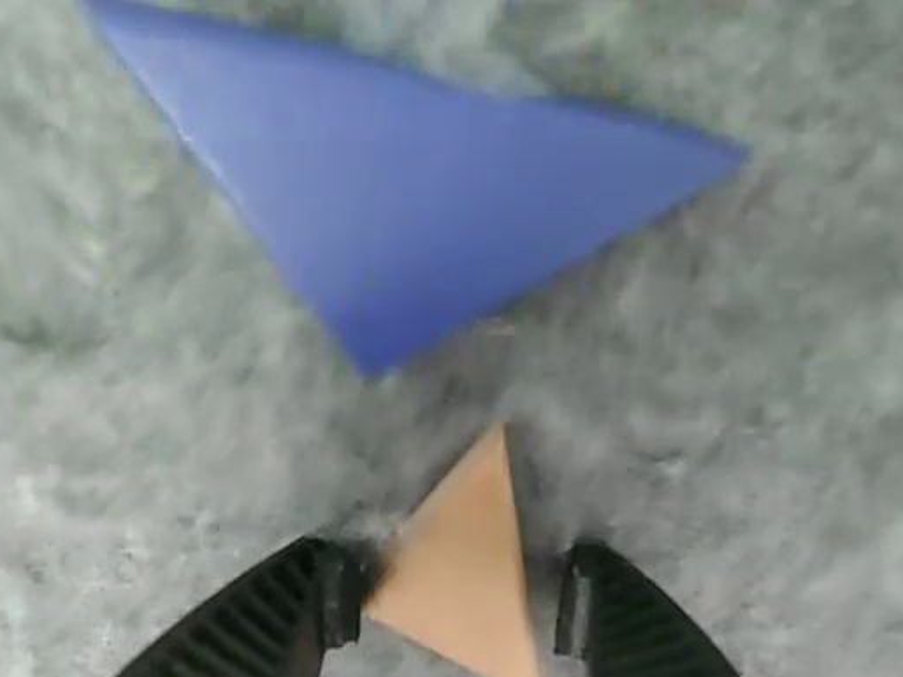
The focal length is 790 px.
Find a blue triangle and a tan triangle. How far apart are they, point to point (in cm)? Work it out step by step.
Blue triangle: pixel (411, 201), depth ≈ 8.8 cm
Tan triangle: pixel (450, 593), depth ≈ 11.9 cm
Offset in the image plane ≈ 5.1 cm
Depth offset = 11.9 - 8.8 = 3.1 cm
Distance = √(offset in the image plane² + depth offset²) = √(5.1² + 3.1²) = 6.0 cm
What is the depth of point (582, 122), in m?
0.08
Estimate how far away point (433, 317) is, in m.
0.10
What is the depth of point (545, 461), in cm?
10.9
